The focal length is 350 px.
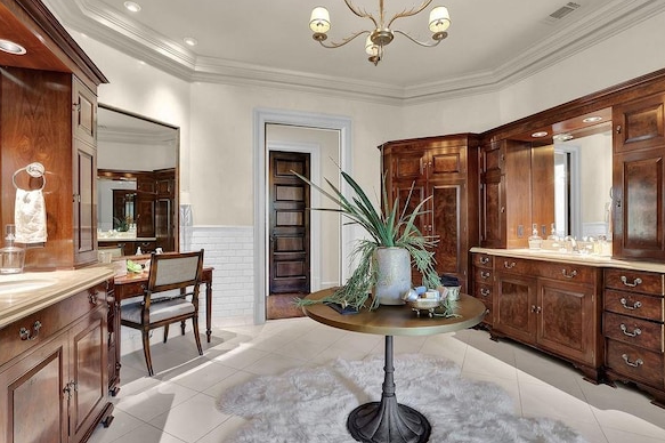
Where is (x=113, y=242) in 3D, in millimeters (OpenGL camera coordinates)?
(-2037, -196, -3198)

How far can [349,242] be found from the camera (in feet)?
14.3

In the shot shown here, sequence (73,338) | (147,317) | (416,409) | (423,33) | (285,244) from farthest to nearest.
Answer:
1. (285,244)
2. (423,33)
3. (147,317)
4. (416,409)
5. (73,338)

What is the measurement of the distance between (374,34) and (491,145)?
2.20m

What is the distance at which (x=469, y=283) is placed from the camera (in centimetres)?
395

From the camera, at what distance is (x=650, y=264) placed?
2.38m

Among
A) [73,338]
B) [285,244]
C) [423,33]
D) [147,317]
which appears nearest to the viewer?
[73,338]

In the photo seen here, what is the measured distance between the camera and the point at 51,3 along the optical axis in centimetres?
250

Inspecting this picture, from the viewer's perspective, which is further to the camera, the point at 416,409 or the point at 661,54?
the point at 661,54

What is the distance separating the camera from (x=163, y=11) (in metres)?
3.04

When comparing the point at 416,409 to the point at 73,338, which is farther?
the point at 416,409

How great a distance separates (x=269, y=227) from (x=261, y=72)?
2508 millimetres

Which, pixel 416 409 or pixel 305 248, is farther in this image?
pixel 305 248

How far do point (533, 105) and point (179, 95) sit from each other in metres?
3.89

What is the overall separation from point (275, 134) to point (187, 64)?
200cm

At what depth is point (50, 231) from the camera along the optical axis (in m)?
2.05

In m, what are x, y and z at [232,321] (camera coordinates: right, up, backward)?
(-1.17, -1.16, -4.04)

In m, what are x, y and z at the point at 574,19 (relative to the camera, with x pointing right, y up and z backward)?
(2.18, 1.81, -3.16)

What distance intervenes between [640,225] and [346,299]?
2.28 meters

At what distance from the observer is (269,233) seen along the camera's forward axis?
574 centimetres

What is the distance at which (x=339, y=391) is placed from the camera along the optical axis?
7.92 feet

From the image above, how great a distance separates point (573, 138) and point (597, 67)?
2.10 feet

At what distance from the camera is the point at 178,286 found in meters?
3.03
